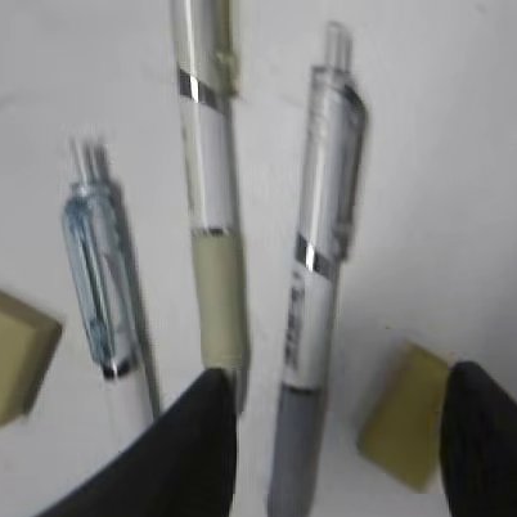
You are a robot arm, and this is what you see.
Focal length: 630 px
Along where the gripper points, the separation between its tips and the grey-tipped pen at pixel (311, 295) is 2.0 in.
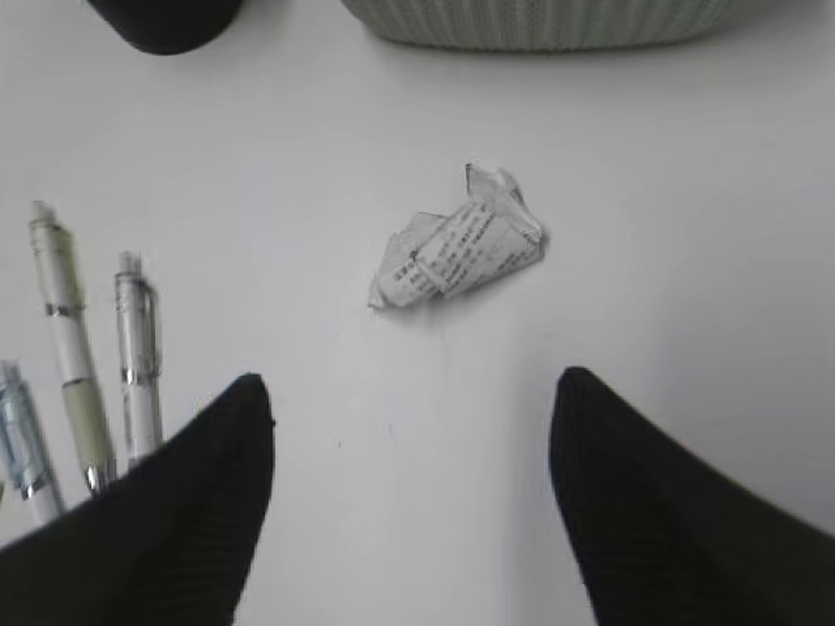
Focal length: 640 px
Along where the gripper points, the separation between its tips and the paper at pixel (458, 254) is 4.8 in.
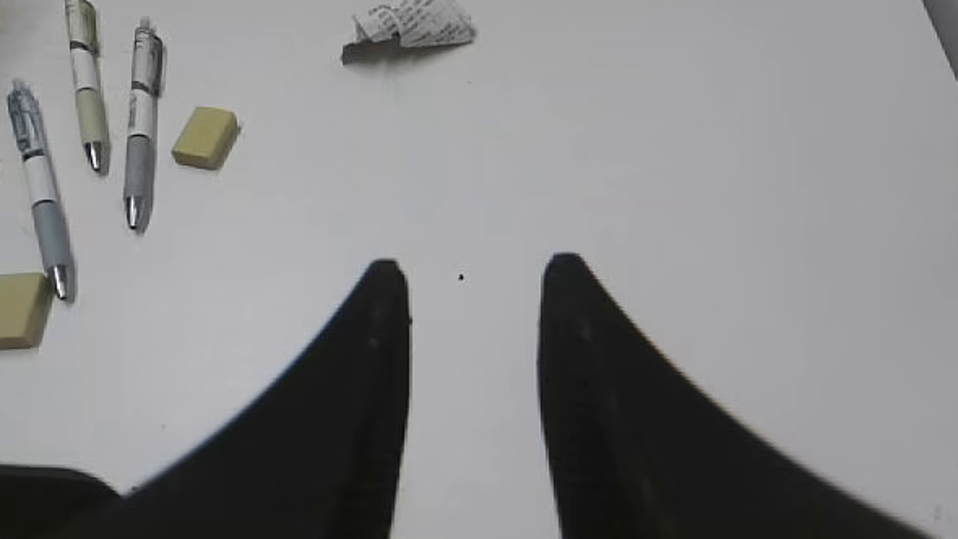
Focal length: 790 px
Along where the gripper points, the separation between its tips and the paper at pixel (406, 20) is 12.8 in.
